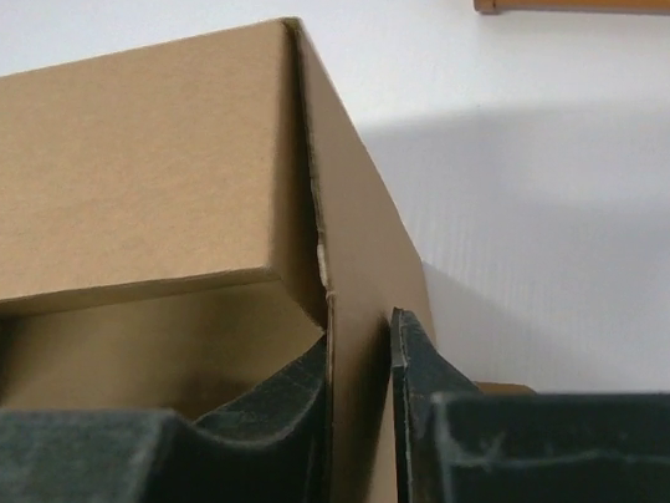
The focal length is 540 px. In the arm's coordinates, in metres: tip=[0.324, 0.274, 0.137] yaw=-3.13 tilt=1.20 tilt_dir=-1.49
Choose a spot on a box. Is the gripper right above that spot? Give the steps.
Box: at (131, 229)
Spot straight below the gripper: (378, 326)
Error right in the image ≈ -0.037 m
Error up in the image ≈ 0.009 m
Image right, in the arm's axes = (cos(yaw), sin(yaw)) = (cos(-3.13), sin(-3.13)) = (-1.000, -0.012)
Image up, in the arm's axes = (-sin(yaw), cos(yaw)) = (0.012, -1.000)
Move = error right * image right + error up * image up = -0.037 * (-1.000, -0.012) + 0.009 * (0.012, -1.000) = (0.037, -0.009) m
Target = tip + move = (0.324, 0.274) + (0.037, -0.009) = (0.361, 0.265) m
Length of the move = sqrt(0.037^2 + (-0.009)^2) = 0.038 m
Lined up (within 0.02 m)? 0.038 >= 0.02, so no
